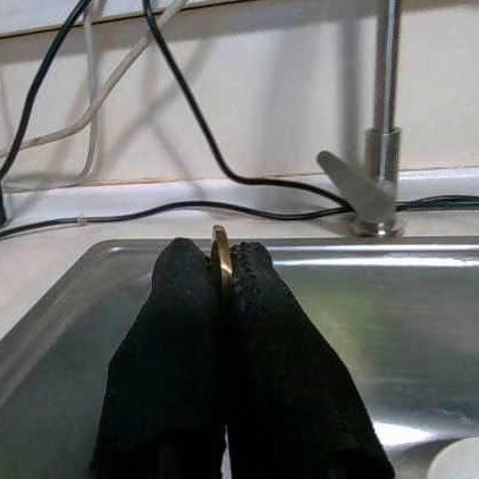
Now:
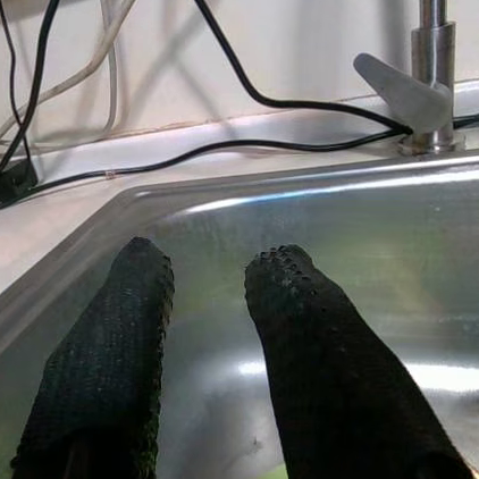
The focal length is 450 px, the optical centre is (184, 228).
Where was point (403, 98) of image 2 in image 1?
[356, 191]
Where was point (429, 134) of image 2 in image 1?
[376, 223]
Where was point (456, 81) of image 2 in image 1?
[399, 169]
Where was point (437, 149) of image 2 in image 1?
[382, 233]
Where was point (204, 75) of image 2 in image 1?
[179, 138]
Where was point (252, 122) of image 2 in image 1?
[220, 185]
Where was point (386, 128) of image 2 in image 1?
[338, 205]
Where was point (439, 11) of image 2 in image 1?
[389, 119]
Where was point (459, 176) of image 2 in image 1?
[399, 261]
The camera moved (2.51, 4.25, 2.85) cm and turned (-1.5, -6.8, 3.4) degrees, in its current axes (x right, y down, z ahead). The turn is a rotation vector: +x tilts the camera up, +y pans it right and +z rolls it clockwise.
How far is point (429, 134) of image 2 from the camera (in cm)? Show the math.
In image 1: (376, 223)
Lens distortion: small
Without the rotation = (376, 223) rotated by (1.5, 6.8, -3.4) degrees = (442, 197)
Parallax in y = 197 - 134 = 63 px
Pixels from centre = 197 - 228 = -31 px
Depth = (focal length * move down - pixels from centre * move ahead) / parallax = (450 * 4.25 - (-31) * 2.85) / 63 = (1912.5 - (-88.35)) / 63 = 2000.85 / 63 = 31.8 cm
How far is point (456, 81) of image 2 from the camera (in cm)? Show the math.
In image 1: (399, 169)
Lens distortion: small
Without the rotation = (399, 169) rotated by (1.5, 6.8, -3.4) degrees = (465, 137)
Parallax in y = 137 - 81 = 56 px
Pixels from centre = 137 - 228 = -91 px
Depth = (focal length * move down - pixels from centre * move ahead) / parallax = (450 * 4.25 - (-91) * 2.85) / 56 = (1912.5 - (-259.35)) / 56 = 2171.85 / 56 = 38.8 cm
